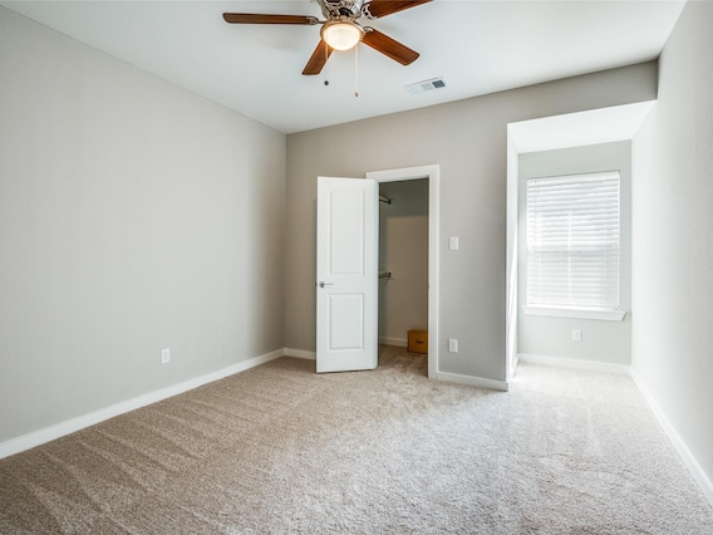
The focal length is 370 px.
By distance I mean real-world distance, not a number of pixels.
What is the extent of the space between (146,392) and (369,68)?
318 cm

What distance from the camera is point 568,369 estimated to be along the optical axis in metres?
3.93

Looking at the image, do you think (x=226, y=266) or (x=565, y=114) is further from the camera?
(x=226, y=266)

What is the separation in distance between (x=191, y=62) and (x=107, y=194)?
1193 mm

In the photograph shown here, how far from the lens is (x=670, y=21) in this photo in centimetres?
231

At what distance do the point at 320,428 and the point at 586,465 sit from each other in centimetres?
164

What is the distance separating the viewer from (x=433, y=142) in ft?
11.9

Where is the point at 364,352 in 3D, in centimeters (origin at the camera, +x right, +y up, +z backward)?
(9, -91, -393)

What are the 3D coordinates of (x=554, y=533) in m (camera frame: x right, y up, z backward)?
(0.85, -1.15, -1.58)

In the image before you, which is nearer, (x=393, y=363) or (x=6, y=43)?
(x=6, y=43)

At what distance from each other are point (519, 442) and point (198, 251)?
303cm

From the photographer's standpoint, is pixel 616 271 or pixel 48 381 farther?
pixel 616 271

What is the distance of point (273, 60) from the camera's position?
2.81 meters

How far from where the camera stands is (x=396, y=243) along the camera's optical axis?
5.09 m

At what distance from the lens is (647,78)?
280 cm

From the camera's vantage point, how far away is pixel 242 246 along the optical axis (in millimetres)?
3916

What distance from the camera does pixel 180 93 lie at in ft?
10.6

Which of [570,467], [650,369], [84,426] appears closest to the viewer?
[570,467]

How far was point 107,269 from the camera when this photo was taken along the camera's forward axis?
2.70 meters

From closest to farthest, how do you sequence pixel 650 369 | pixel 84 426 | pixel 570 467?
1. pixel 570 467
2. pixel 84 426
3. pixel 650 369

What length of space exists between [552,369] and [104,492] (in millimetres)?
3985

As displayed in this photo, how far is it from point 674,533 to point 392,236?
3.96 m

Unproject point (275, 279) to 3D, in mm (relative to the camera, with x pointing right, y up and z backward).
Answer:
(-974, -143, -4390)
